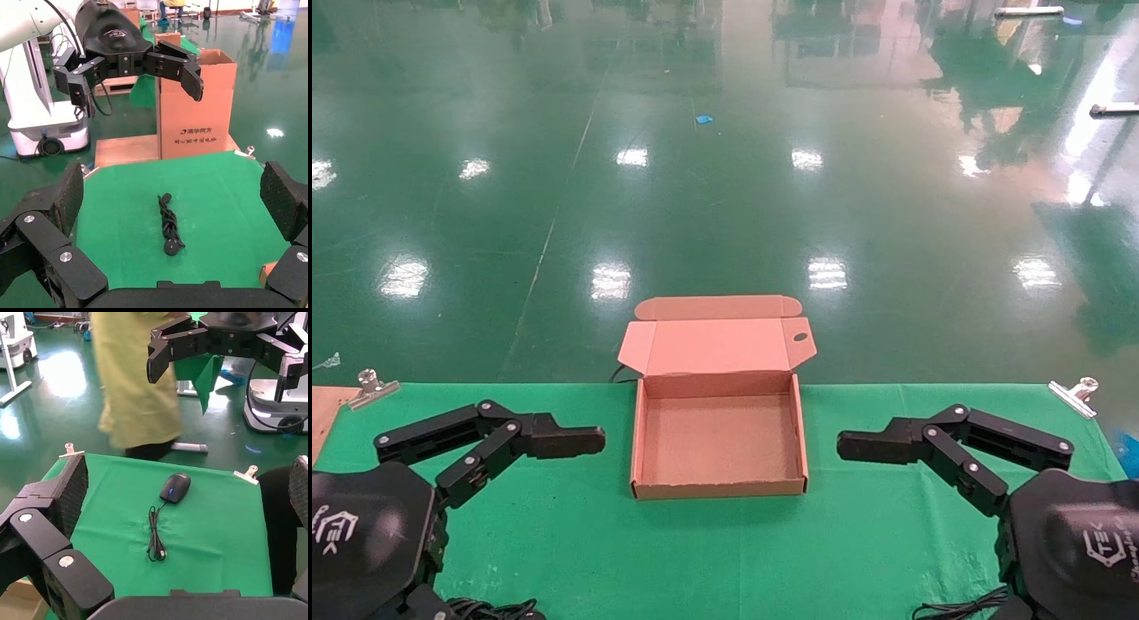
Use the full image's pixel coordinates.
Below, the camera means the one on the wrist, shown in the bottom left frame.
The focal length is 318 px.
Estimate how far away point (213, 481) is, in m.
0.859
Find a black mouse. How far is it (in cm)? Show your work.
Location: (175, 487)
Edges: (168, 503), (183, 473)
Size in the image = sqrt((183 - 168)**2 + (503 - 473)**2) = 34 px
True size ~ 8.8 cm
Depth = focal length * true size / size in the image = 318 * 8.8 / 34 = 82.3 cm
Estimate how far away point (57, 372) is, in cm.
311.9
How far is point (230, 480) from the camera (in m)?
0.863
